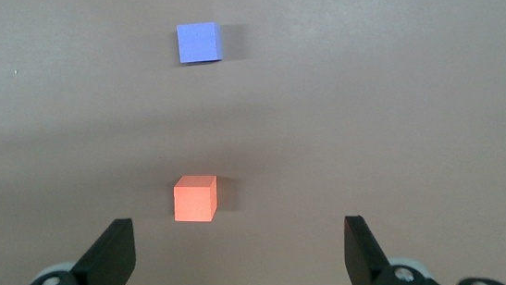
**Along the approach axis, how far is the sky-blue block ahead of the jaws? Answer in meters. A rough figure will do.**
0.41

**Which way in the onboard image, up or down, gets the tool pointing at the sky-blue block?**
up

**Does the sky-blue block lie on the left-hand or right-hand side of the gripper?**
left

